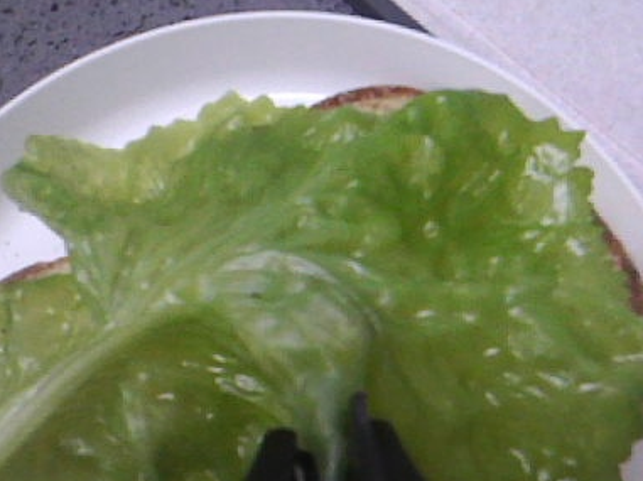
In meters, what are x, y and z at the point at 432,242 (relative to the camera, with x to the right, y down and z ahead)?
(0.019, 0.000, 0.141)

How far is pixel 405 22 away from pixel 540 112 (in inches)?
2.00

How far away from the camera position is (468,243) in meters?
0.142

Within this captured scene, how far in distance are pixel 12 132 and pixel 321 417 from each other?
12.9 cm

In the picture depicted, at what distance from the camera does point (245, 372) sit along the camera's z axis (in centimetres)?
13.1

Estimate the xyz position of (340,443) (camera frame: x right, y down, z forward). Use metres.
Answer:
(0.002, 0.026, 0.106)

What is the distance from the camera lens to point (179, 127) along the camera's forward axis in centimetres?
15.7

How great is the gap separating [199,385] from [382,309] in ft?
0.106

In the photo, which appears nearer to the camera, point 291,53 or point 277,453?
point 277,453

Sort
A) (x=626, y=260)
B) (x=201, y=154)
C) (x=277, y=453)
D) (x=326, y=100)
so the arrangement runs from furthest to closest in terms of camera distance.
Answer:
(x=326, y=100)
(x=626, y=260)
(x=201, y=154)
(x=277, y=453)

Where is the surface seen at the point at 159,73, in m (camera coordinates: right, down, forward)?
(-0.042, -0.043, 0.216)

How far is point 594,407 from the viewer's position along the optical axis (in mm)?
130

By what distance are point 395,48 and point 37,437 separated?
0.420 ft

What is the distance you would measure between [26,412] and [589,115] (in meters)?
0.158

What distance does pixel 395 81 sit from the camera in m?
0.213

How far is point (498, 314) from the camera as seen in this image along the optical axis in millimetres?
134

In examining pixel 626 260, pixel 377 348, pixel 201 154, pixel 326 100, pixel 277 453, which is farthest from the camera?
pixel 326 100

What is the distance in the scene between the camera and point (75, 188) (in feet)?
0.483

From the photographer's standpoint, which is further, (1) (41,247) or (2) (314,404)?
(1) (41,247)

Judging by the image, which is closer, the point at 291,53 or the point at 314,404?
the point at 314,404

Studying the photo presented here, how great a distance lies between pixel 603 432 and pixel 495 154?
49 millimetres

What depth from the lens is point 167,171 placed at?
0.152 m

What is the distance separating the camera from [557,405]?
0.427 ft
